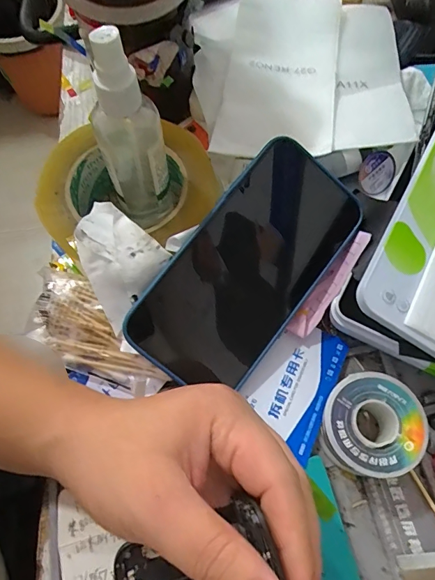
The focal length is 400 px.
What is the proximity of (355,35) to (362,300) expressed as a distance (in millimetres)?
247

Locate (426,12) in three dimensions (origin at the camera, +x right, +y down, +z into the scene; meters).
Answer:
(0.177, -0.235, 0.335)

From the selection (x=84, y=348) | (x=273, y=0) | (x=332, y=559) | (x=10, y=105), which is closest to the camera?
(x=332, y=559)

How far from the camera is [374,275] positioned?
20.4cm

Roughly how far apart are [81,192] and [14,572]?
0.357 metres

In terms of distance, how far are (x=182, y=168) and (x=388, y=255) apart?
0.484 feet

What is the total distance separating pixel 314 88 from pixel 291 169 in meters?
0.087

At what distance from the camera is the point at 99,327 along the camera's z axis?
0.828 ft

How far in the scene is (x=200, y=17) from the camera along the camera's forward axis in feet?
1.264

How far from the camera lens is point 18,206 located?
3.637 feet

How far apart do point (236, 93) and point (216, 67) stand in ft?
0.133

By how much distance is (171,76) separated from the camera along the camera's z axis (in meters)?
0.308

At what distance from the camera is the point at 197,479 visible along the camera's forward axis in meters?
0.170

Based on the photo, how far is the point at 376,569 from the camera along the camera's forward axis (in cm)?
21.9

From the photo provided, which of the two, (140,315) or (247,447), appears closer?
(247,447)

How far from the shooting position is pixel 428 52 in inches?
12.87

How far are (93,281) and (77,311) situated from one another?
0.082 ft

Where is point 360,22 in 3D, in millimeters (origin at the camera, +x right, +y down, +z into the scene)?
(120, -224, 331)

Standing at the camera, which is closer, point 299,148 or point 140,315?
point 140,315

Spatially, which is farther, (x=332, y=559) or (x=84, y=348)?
(x=84, y=348)

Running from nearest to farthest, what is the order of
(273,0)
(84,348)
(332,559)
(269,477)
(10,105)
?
(269,477)
(332,559)
(84,348)
(273,0)
(10,105)

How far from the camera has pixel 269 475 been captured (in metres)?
0.162

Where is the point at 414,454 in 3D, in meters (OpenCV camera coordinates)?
(0.104, 0.087, 0.209)
